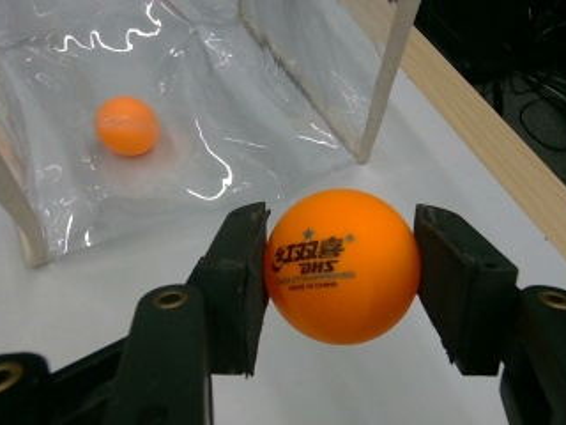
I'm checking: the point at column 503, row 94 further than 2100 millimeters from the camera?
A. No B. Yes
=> A
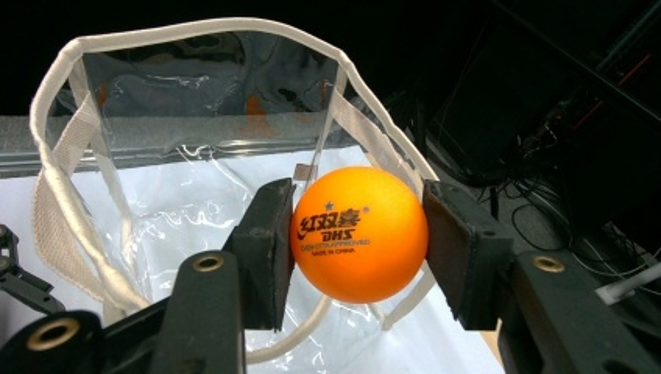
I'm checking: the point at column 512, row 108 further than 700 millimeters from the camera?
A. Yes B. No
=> A
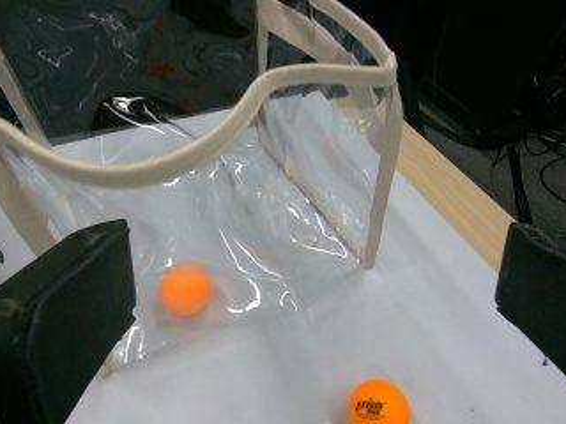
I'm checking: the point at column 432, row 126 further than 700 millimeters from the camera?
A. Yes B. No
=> A
